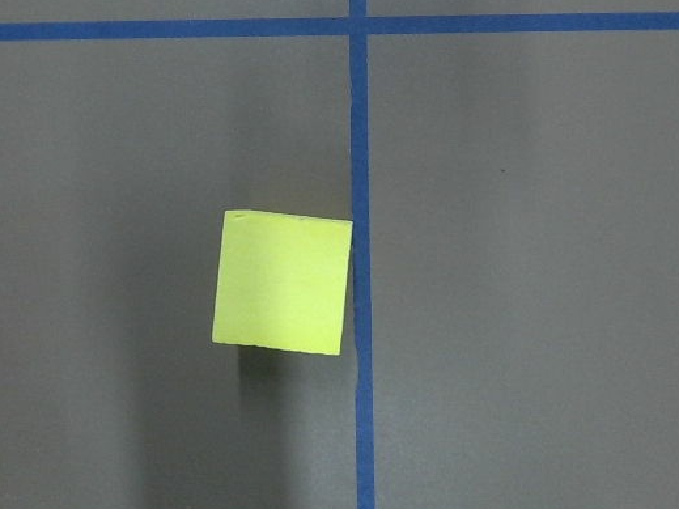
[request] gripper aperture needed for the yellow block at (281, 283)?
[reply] I'd estimate 60 mm.
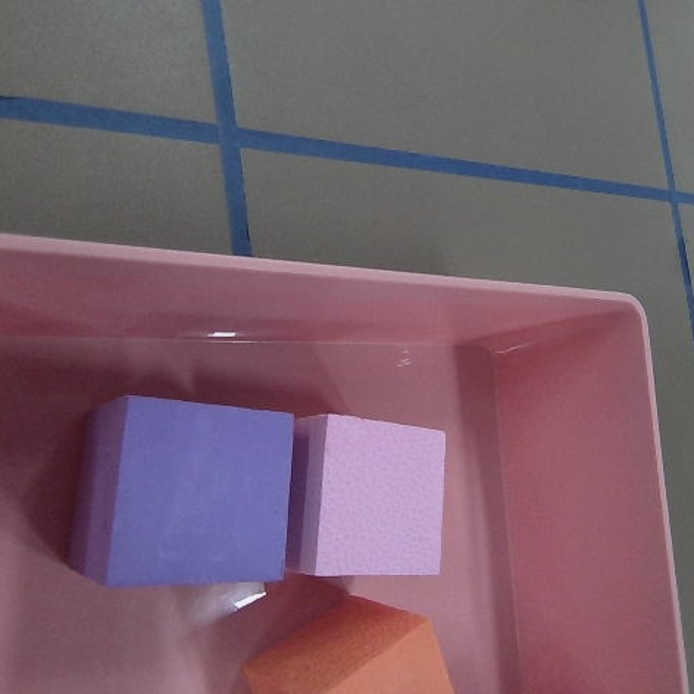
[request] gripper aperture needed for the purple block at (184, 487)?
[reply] I'd estimate 77 mm.
